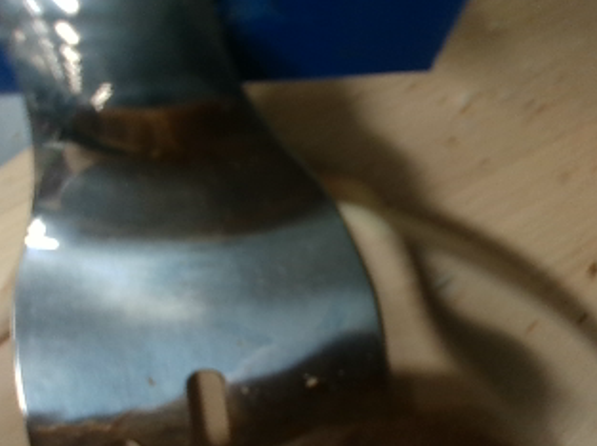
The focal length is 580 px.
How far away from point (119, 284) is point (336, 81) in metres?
0.046

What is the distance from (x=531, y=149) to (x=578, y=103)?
0.034ft

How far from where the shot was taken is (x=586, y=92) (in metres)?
0.095

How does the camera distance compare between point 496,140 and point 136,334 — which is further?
point 496,140

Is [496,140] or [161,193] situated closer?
[161,193]

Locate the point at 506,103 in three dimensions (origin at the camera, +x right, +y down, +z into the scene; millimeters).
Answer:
(34, -20, 96)

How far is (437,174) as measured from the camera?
9.8 cm

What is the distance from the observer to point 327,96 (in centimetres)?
9.4

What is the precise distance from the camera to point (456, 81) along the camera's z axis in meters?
0.094

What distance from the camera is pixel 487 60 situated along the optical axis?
94 mm

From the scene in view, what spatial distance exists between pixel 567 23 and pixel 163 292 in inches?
2.93

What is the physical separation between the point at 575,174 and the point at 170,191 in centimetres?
6.8

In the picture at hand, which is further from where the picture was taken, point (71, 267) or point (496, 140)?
point (496, 140)

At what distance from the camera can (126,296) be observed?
7.2 cm

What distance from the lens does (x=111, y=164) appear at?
0.076m

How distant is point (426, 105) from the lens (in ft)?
0.312

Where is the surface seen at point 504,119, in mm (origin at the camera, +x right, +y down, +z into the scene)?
(34, -17, 96)

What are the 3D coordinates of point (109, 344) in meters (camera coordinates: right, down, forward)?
(-0.023, 0.015, 0.071)

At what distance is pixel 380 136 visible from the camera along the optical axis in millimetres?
96
